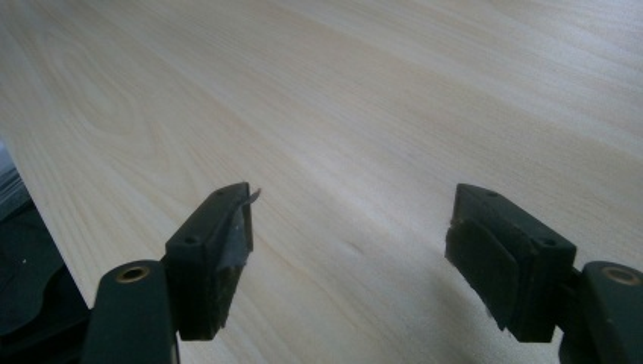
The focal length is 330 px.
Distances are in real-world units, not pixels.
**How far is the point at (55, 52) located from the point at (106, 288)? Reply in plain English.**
The vector from the point at (55, 52) to the point at (106, 288) has a length of 11 inches.

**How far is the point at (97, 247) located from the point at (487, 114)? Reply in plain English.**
The vector from the point at (97, 247) to the point at (487, 114) has a length of 8 inches.

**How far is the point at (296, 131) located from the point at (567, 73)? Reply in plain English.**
The vector from the point at (296, 131) to the point at (567, 73) has a length of 5 inches.

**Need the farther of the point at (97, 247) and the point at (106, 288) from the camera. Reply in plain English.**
Of the point at (97, 247) and the point at (106, 288), the more distant from the viewpoint is the point at (97, 247).

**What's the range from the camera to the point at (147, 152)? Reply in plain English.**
Seen from the camera, the point at (147, 152) lies at a depth of 7 inches.

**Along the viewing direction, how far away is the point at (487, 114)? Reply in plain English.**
The distance between the lens and the point at (487, 114) is 6 inches.

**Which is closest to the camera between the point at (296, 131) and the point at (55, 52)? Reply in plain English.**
Comparing how far the point at (296, 131) and the point at (55, 52) are from the camera, the nearer is the point at (296, 131).

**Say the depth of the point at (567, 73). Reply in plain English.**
The depth at the point at (567, 73) is 6 inches.

